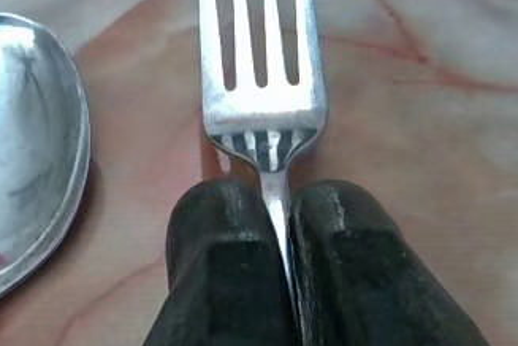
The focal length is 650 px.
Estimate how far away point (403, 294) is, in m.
0.069
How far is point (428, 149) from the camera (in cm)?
13.6
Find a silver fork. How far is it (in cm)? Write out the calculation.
Position in the image: (265, 123)
Edge pixels: (204, 103), (326, 97)
Size in the image = sqrt((326 - 204)**2 + (103 - 97)**2) = 122 px
Physical size ~ 2.6 cm
Depth = focal length * physical size / size in the image = 650 * 2.6 / 122 = 13.9 cm
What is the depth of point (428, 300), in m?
0.069
